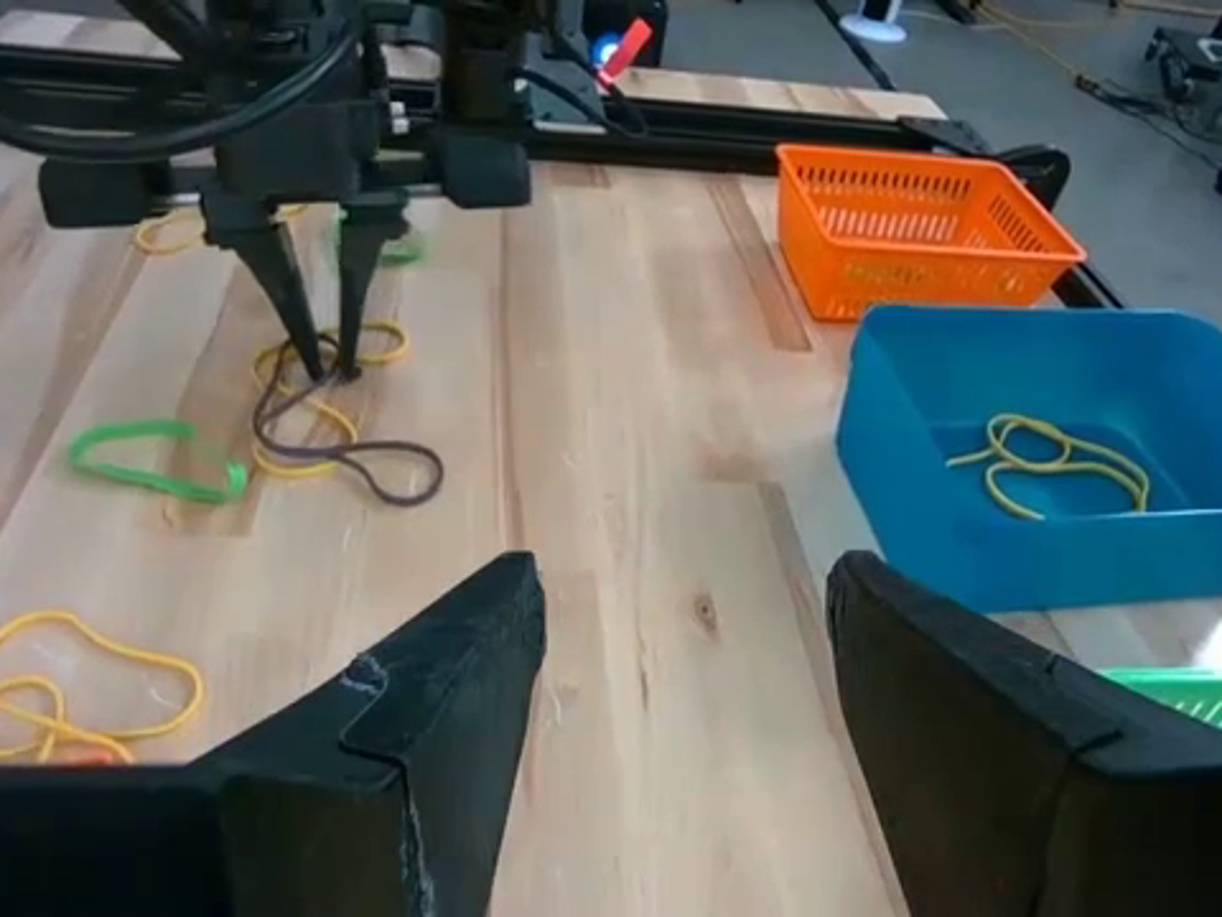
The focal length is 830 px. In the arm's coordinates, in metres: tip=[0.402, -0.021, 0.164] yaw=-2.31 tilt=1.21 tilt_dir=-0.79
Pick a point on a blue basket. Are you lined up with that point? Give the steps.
Blue basket: at (1141, 380)
Going straight down, the gripper lands: below the picture
Error right in the picture ~ 0.268 m
Error up in the picture ~ 0.262 m
Picture right, in the arm's axes = (cos(yaw), sin(yaw)) = (cos(-2.31), sin(-2.31)) = (-0.674, -0.739)
Picture up, in the arm's axes = (-sin(yaw), cos(yaw)) = (0.739, -0.674)
Move = error right * picture right + error up * picture up = 0.268 * (-0.674, -0.739) + 0.262 * (0.739, -0.674) = (0.013, -0.375) m
Target = tip + move = (0.402, -0.021) + (0.013, -0.375) = (0.415, -0.396) m
Length of the move = sqrt(0.013**2 + (-0.375)**2) = 0.375 m
Lined up (within 0.02 m)? 0.375 >= 0.02, so no
